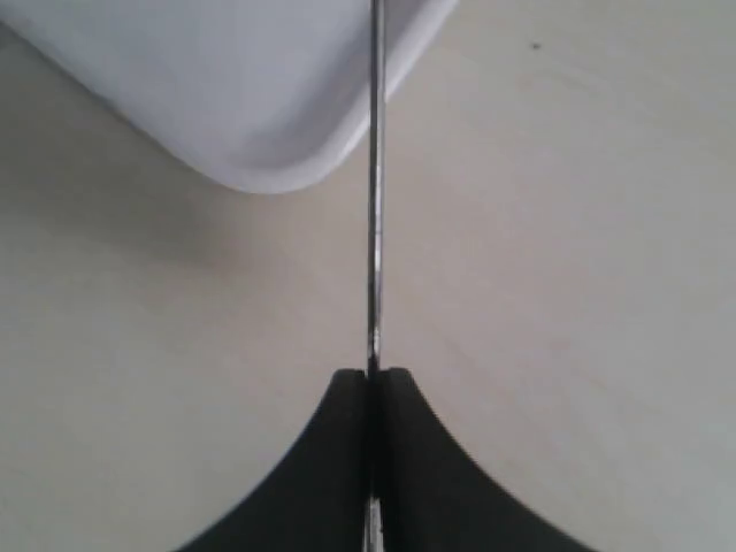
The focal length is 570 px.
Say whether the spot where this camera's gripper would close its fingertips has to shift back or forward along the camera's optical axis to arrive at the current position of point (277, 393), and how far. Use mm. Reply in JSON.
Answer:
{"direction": "forward", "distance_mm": 48}

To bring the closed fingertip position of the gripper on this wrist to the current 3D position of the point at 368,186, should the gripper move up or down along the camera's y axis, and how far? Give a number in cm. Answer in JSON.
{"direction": "up", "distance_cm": 5.3}

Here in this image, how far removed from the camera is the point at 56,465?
176 millimetres

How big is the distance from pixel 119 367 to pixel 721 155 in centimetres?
18.2

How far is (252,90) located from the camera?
16.3cm

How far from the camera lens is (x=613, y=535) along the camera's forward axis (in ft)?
0.52

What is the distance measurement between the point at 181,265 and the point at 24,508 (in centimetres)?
9.2

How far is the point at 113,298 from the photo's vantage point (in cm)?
17.2

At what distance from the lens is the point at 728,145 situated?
6.02 inches

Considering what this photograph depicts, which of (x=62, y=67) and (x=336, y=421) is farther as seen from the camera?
(x=62, y=67)

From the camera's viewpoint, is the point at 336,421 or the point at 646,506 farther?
the point at 646,506

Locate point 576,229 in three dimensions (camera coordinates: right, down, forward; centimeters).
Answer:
(5.8, -0.7, 15.7)

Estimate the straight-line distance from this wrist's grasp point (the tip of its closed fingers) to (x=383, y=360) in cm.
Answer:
4.4

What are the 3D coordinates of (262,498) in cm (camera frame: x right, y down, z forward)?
(-1.3, 3.1, 7.2)

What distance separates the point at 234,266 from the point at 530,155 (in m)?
0.09

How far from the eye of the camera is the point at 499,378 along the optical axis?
161mm

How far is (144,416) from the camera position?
6.80 inches

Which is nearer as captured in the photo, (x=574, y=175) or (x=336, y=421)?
(x=336, y=421)

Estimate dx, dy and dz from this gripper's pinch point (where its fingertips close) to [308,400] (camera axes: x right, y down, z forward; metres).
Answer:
(-0.018, 0.010, 0.047)

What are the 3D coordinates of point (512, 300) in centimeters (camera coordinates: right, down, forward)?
(4.1, 1.3, 16.0)

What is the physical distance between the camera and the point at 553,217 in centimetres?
15.8

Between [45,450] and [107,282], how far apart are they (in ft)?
0.18

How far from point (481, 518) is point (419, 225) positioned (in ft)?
0.34

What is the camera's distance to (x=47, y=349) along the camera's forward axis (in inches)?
6.89
